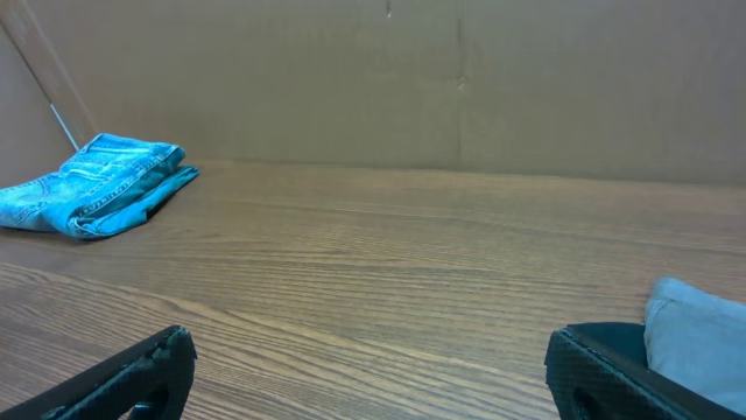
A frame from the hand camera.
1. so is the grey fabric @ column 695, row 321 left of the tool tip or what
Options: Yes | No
No
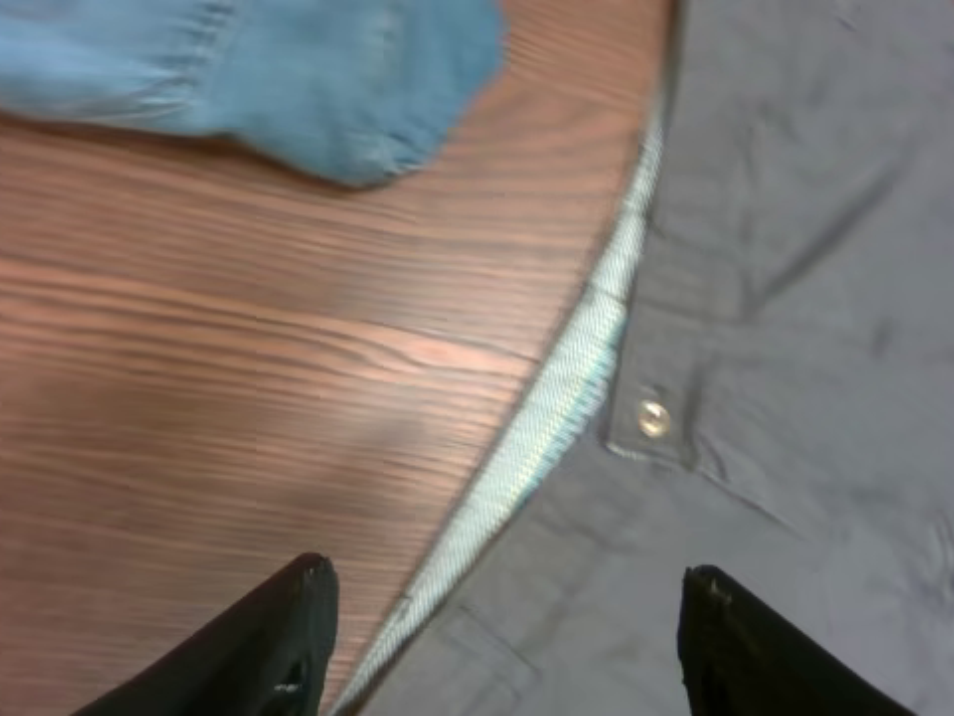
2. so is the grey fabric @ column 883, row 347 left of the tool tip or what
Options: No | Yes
No
